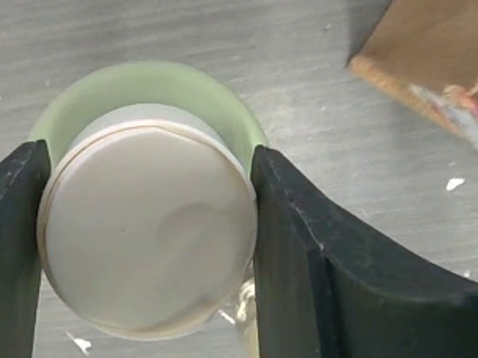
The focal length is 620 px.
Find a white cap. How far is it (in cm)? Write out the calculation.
Pixel: (148, 198)
Edge pixels: (66, 303), (224, 145)
Apparent size = √((224 − 66)² + (303 − 145)²) = 223 px
Real size ≈ 4.6 cm
Distance = focal length × real size ÷ apparent size = 620 × 4.6 ÷ 223 = 12.8 cm
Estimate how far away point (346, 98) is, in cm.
39.9
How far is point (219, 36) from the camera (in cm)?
40.3
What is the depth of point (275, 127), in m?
0.407
